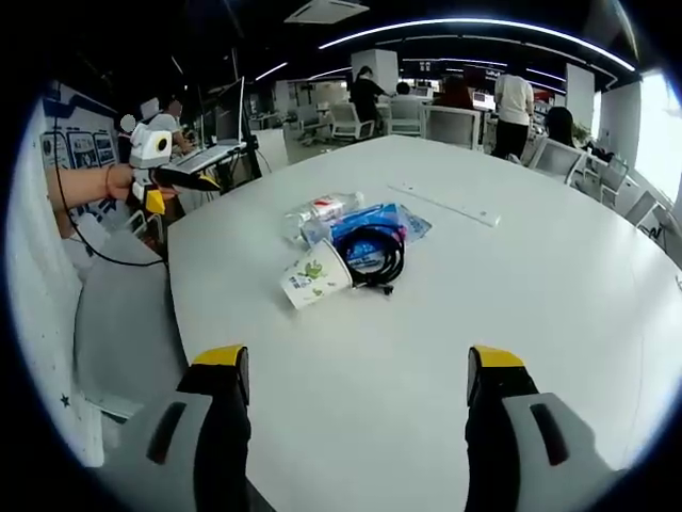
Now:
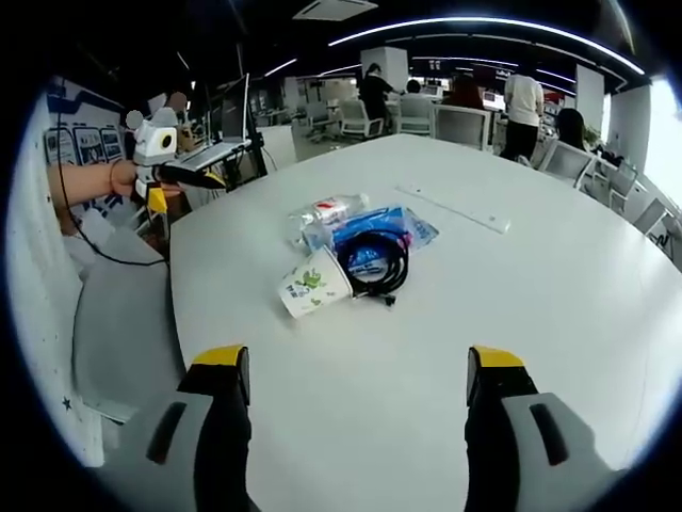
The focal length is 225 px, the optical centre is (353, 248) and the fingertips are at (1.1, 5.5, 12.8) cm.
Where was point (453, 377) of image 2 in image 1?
[451, 371]
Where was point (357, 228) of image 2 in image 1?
[354, 224]
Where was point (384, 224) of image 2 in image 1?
[379, 219]
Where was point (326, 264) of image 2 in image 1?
[327, 256]
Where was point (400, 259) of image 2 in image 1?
[396, 252]
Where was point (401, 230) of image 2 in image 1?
[396, 225]
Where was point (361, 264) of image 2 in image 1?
[359, 257]
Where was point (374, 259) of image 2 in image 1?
[371, 253]
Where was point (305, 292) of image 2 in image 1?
[307, 283]
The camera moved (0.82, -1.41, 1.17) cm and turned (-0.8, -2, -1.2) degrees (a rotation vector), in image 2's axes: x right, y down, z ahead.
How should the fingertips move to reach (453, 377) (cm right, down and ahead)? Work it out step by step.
Same point in image 1: (451, 371)
Lens distortion: too large to triangulate
Depth ≈ 20.1 cm
Right of the camera ≈ 11.0 cm
Down from the camera ≈ 14.2 cm
From the fingertips = (right, down, depth) − fingertips = (11.0, 14.2, 20.1) − (1.1, 5.5, 12.8) = (9.9, 8.7, 7.3) cm
Between the fingers? no
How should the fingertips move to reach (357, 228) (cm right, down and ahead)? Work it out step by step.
Same point in image 1: (354, 224)
Lens distortion: small
Without the rotation = (354, 224) rotated by (0.8, 2, 1.2) degrees = (362, 221)
Parallax in y = 221 − 228 = -7 px, too small to triangulate
Depth ≈ 35.9 cm
Right of the camera = (x − centre x) × depth ÷ focal length = (357 − 353) × 35.9 ÷ 225 = 0.6 cm
Down from the camera = (y − centre y) × depth ÷ focal length = (228 − 248) × 35.9 ÷ 225 = -3.2 cm
From the fingertips = (right, down, depth) − fingertips = (0.6, -3.2, 35.9) − (1.1, 5.5, 12.8) = (-0.5, -8.7, 23.1) cm
Between the fingers? no
